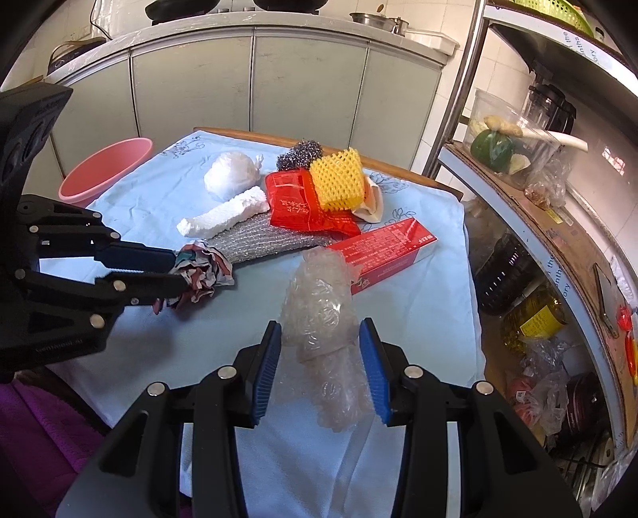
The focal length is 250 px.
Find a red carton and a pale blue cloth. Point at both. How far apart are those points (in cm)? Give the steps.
Red carton: at (386, 250), depth: about 21.9 cm
Pale blue cloth: at (300, 468), depth: about 11.1 cm
Difference in the image plane: about 15.6 cm
Depth difference = 21.9 - 11.1 = 10.8 cm
Straight-line distance = sqrt(difference in the image plane^2 + depth difference^2) = sqrt(15.6^2 + 10.8^2) = 19.0 cm
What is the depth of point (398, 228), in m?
0.244
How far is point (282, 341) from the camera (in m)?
0.128
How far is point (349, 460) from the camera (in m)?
0.119
